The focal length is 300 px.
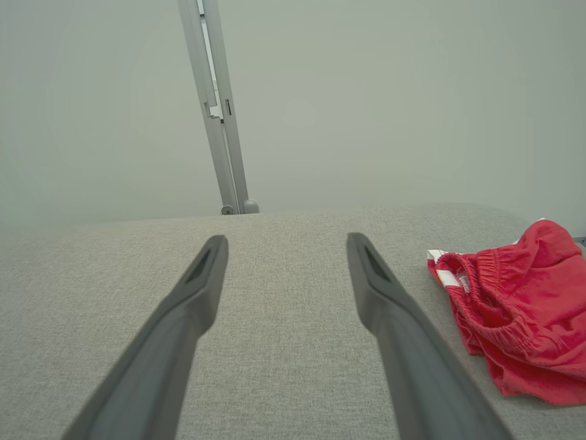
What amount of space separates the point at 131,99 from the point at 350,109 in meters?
0.509

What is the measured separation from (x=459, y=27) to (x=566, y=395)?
0.669 m

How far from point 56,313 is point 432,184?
2.612 ft

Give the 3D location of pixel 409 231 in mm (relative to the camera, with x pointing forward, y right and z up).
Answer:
(410, 155, -16)

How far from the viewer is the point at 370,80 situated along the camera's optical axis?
66.3 centimetres

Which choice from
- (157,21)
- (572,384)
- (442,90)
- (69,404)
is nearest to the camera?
(572,384)

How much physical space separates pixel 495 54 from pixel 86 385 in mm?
862

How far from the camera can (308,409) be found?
0.715 ft

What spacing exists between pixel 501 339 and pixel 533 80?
69.9 cm

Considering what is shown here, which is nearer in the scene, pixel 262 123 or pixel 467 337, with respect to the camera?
pixel 467 337

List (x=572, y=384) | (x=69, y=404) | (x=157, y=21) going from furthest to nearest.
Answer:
(x=157, y=21)
(x=69, y=404)
(x=572, y=384)

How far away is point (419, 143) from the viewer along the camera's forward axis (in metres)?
0.730

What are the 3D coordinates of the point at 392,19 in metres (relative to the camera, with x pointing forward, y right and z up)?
(0.606, 0.201, 0.403)

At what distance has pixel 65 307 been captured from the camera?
1.028 ft

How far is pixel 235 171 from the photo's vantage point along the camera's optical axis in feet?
2.539

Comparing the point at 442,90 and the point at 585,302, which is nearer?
the point at 585,302

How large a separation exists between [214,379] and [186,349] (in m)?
0.198

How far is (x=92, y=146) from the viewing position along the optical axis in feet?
2.397

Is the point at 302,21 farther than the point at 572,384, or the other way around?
the point at 302,21

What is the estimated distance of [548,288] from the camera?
0.261 metres

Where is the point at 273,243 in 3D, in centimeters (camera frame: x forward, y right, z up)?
(40.0, -2.5, -3.1)

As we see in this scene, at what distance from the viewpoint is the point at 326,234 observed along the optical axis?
41.3 cm

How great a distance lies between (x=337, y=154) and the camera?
29.42 inches
